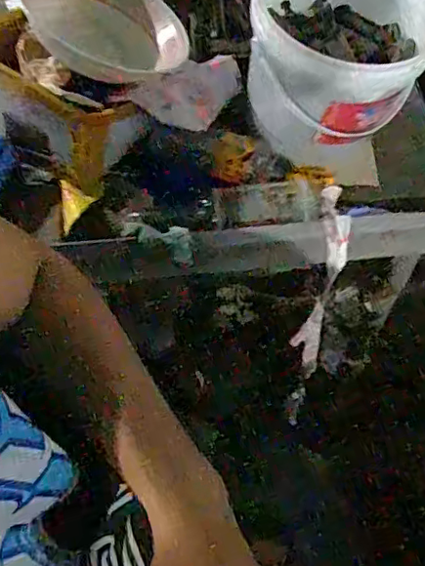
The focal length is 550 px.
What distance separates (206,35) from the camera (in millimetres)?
720

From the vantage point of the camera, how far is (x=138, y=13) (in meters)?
0.67

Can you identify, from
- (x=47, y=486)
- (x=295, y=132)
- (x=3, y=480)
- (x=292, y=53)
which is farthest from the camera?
(x=295, y=132)

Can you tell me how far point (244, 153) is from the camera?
25.84 inches

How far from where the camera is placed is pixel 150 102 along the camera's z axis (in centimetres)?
62.0

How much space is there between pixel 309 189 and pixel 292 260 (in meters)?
0.09

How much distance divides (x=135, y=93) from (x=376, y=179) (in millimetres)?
320

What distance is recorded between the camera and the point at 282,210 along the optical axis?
0.65m

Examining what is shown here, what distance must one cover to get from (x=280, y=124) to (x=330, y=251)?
0.16m

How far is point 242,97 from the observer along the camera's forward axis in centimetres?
67.1

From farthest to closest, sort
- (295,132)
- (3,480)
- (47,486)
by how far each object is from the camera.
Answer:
(295,132) → (47,486) → (3,480)

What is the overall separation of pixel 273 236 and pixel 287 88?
173 millimetres

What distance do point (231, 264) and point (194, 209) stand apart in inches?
3.17

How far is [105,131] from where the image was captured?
2.110ft

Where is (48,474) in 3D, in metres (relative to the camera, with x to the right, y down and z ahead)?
(-0.095, 0.109, 0.330)

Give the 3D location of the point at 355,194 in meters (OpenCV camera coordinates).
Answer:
(0.180, -0.115, 0.685)

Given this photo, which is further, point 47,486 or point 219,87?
point 219,87

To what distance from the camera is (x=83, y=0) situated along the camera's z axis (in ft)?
2.16

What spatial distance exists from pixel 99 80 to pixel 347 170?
1.048 ft

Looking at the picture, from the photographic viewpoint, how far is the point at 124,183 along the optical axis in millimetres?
671

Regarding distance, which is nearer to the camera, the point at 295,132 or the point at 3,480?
the point at 3,480

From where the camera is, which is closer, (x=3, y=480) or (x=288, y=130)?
(x=3, y=480)

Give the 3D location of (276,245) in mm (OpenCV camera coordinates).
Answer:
(76, -49, 657)
